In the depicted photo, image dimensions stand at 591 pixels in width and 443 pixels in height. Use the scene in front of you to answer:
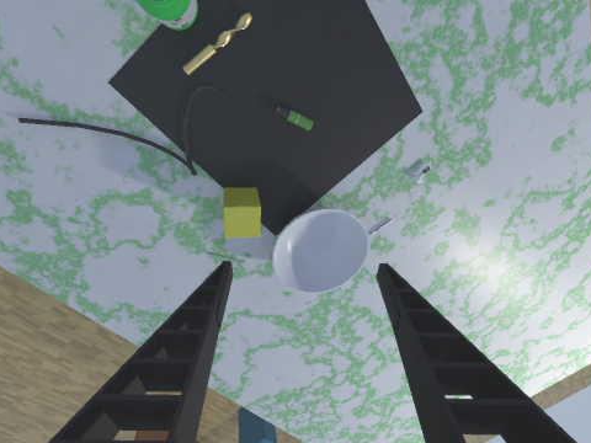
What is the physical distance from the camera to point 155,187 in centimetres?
39.8

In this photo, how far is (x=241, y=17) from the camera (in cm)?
32.4

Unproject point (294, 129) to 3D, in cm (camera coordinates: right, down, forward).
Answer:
(-0.2, -12.8, 40.1)

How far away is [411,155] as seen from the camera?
1.502 feet

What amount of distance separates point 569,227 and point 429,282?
31.7cm

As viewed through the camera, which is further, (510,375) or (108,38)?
(510,375)

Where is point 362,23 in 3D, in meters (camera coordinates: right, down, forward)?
(0.083, -0.246, 0.359)

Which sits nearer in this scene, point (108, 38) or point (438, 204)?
point (108, 38)

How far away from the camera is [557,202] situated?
1.870ft

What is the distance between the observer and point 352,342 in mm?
638

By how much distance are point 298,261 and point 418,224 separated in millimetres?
227

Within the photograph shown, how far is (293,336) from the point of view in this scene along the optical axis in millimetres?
591

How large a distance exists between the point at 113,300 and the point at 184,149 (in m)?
0.283

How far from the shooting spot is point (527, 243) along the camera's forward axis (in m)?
0.606

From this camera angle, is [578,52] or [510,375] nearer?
[578,52]

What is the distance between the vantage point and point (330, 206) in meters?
0.469

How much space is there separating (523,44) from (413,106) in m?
0.176
